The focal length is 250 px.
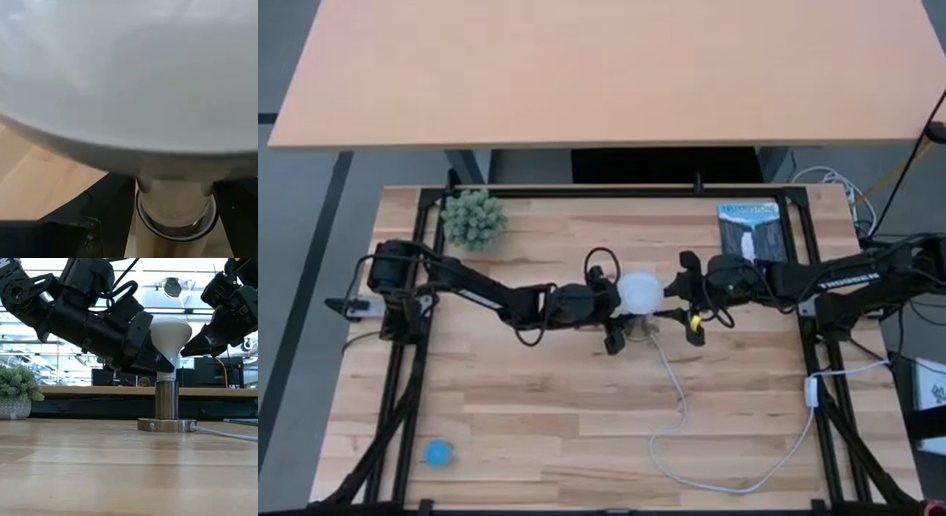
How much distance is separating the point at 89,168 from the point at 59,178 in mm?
27

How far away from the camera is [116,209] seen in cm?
7.3

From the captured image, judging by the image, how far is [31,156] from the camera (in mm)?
248

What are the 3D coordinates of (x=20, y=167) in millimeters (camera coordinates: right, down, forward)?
(-100, 35, 238)

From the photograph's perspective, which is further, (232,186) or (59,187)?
(59,187)

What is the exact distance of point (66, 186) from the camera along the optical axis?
22.1 cm

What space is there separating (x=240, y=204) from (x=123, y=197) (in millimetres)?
38

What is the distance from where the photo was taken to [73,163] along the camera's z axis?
240 millimetres

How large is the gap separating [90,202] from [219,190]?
0.051 meters

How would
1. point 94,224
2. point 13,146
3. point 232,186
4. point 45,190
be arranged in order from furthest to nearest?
1. point 13,146
2. point 45,190
3. point 232,186
4. point 94,224

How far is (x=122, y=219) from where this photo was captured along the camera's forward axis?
81mm

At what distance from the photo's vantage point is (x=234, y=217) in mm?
80

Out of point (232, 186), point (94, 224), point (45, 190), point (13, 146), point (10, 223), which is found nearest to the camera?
point (10, 223)

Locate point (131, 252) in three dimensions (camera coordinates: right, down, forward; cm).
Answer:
(0.2, 8.8, 17.5)

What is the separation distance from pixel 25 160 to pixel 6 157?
2.0 cm

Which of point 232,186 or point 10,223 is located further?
point 232,186

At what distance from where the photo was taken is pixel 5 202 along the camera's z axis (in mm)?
211

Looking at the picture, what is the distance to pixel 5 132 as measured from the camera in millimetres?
273

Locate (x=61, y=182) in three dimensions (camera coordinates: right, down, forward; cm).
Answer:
(-5.8, 4.7, 22.4)

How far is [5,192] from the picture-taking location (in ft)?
0.715

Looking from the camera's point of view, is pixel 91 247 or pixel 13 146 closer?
pixel 91 247

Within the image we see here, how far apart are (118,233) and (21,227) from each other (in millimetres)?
47

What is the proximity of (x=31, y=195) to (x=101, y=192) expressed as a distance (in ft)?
0.536
